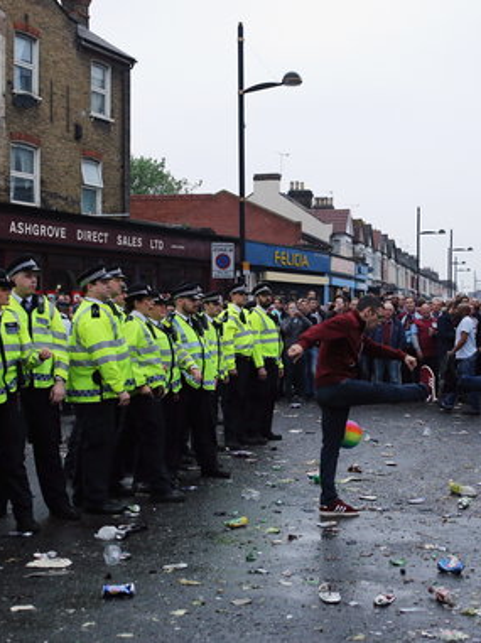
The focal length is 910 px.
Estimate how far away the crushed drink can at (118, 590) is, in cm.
559.8
